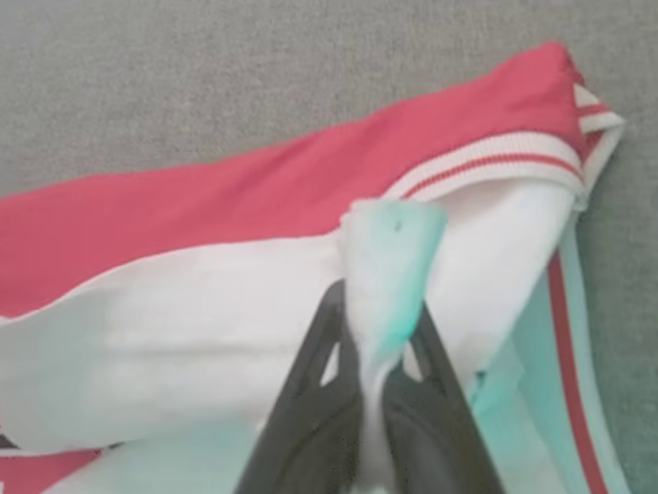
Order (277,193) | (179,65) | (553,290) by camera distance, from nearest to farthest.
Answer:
(553,290)
(277,193)
(179,65)

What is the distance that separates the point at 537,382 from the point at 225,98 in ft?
0.478

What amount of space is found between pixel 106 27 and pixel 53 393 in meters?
0.185

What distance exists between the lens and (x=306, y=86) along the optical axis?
225mm

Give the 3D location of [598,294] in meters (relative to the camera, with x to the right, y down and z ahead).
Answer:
(0.066, 0.012, 0.159)

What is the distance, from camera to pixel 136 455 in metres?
0.164

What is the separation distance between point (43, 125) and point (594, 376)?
218mm

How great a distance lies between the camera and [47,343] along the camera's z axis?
150 millimetres

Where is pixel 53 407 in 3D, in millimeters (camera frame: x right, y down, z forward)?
(-64, 37, 156)

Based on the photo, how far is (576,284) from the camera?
159mm

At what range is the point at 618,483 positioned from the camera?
0.138 meters

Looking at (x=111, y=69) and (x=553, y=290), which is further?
(x=111, y=69)

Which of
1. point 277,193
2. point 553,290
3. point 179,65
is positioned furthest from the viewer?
point 179,65

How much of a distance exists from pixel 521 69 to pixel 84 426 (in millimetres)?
140

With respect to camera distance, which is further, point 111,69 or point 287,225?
point 111,69

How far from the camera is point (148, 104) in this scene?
0.246 m

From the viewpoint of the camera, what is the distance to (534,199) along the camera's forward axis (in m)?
0.134

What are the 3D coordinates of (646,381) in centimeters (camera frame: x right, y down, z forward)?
(7.2, 3.1, 14.6)

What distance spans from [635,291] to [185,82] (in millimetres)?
171

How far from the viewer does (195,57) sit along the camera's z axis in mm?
252

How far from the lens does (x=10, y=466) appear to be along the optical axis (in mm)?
184

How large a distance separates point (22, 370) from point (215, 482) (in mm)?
50

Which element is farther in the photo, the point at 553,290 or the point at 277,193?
the point at 277,193
